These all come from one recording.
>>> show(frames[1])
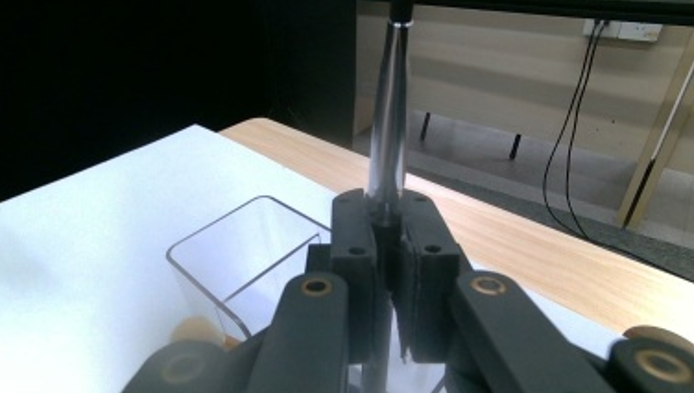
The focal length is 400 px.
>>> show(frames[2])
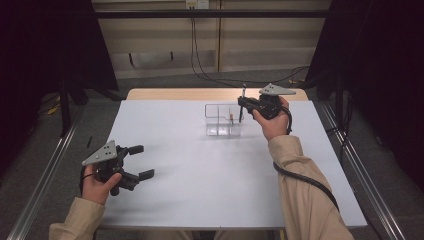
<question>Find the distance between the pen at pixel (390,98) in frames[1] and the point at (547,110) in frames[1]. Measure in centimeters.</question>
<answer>A string stretched from the pen at pixel (390,98) in frames[1] to the point at (547,110) in frames[1] would measure 135.1 cm.</answer>
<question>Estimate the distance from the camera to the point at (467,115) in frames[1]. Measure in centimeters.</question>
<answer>The point at (467,115) in frames[1] is at a depth of 146.0 cm.</answer>
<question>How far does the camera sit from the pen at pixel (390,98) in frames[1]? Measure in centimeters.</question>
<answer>Measured from the camera, the pen at pixel (390,98) in frames[1] is 8.1 cm away.</answer>
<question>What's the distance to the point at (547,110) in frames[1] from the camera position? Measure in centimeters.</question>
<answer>Measured from the camera, the point at (547,110) in frames[1] is 125.6 cm away.</answer>
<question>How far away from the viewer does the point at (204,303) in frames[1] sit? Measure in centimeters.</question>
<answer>In camera coordinates, the point at (204,303) in frames[1] has a depth of 17.2 cm.</answer>
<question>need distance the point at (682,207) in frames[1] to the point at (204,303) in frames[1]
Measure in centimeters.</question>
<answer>The distance from the point at (682,207) in frames[1] to the point at (204,303) in frames[1] is 170.5 cm.</answer>
